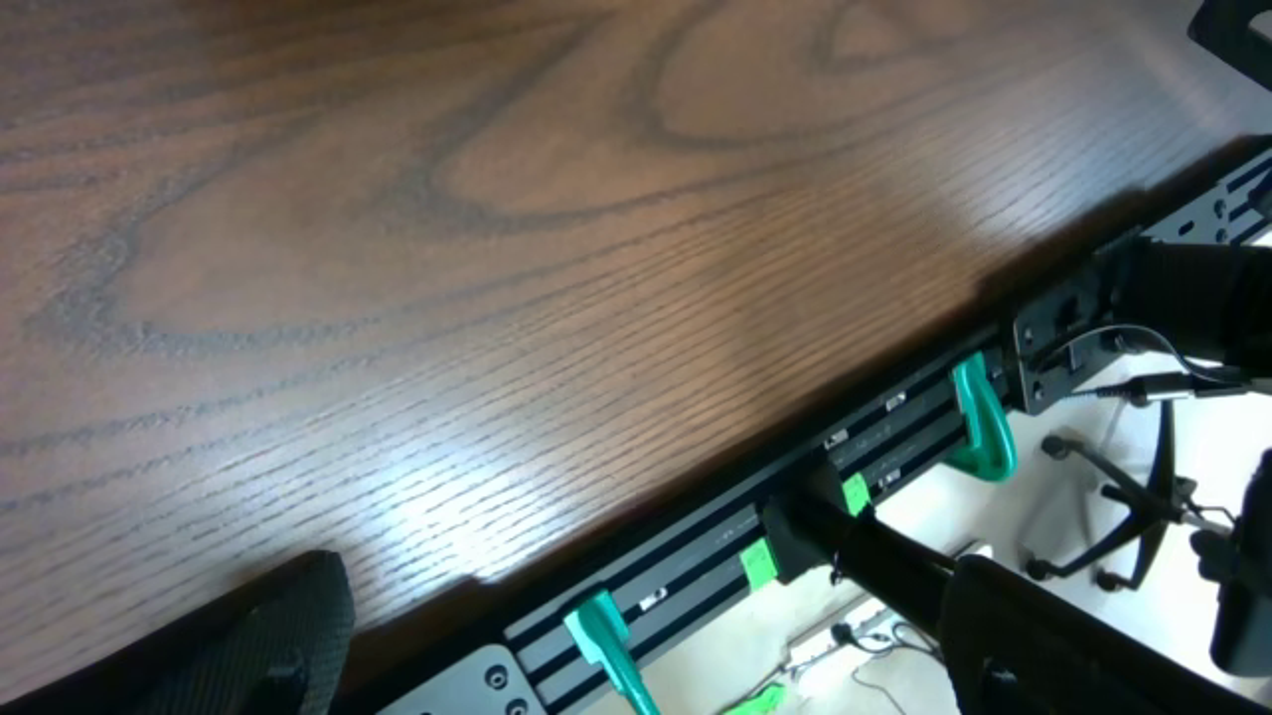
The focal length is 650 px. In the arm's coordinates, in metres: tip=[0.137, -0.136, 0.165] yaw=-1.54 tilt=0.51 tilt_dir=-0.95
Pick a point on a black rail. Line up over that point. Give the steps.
Black rail: at (696, 578)
Where the gripper would land: (444, 366)
Error right in the image ~ 0.108 m
Error up in the image ~ -0.105 m
Image right, in the arm's axes = (cos(yaw), sin(yaw)) = (cos(-1.54), sin(-1.54)) = (0.031, -1.000)
Image up, in the arm's axes = (-sin(yaw), cos(yaw)) = (1.000, 0.031)
Move = error right * image right + error up * image up = 0.108 * (0.031, -1.000) + (-0.105) * (1.000, 0.031) = (-0.102, -0.111) m
Goal = tip + move = (0.137, -0.136) + (-0.102, -0.111) = (0.035, -0.247) m
Distance to move = sqrt((-0.102)**2 + (-0.111)**2) = 0.151 m
Lined up before moving (within 0.02 m)? 0.151 >= 0.02, so no
